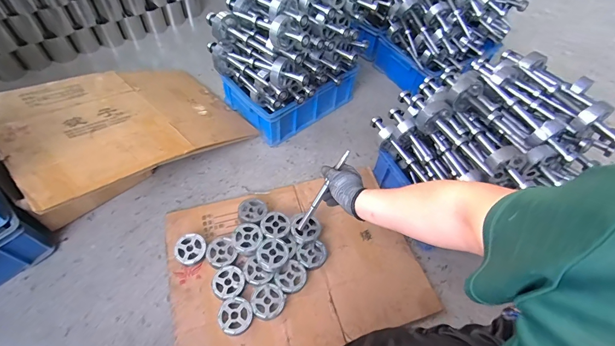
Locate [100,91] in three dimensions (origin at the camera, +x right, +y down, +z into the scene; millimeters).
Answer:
(-619, -243, 960)

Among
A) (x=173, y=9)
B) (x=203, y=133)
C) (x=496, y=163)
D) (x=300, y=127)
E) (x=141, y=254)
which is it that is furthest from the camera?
(x=173, y=9)

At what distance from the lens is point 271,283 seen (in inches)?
30.83

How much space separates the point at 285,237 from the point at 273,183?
0.642 ft

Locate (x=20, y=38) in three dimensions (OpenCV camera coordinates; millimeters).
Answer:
(-1033, -486, 1154)

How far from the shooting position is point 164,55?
4.981 feet

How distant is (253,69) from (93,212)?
60.6cm

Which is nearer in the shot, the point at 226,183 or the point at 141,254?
the point at 141,254

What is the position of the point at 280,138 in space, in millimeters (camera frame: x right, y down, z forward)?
(-90, -116, 1070)

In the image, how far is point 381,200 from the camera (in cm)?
57.8

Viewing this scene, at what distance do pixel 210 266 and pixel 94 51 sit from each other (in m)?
1.106

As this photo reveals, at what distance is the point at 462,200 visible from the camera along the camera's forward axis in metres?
0.434

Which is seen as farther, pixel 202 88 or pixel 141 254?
pixel 202 88

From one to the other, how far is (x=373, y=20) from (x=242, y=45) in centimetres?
64.6

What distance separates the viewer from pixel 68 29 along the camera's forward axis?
4.035ft

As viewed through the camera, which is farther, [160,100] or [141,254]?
[160,100]

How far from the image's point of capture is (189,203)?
3.085 feet

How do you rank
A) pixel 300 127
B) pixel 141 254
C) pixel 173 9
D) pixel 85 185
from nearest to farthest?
pixel 85 185 < pixel 141 254 < pixel 300 127 < pixel 173 9

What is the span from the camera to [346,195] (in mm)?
656

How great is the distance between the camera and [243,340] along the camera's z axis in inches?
28.94

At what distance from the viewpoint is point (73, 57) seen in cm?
129.8

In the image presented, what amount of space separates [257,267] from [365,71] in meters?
0.948

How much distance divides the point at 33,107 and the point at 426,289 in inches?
45.26
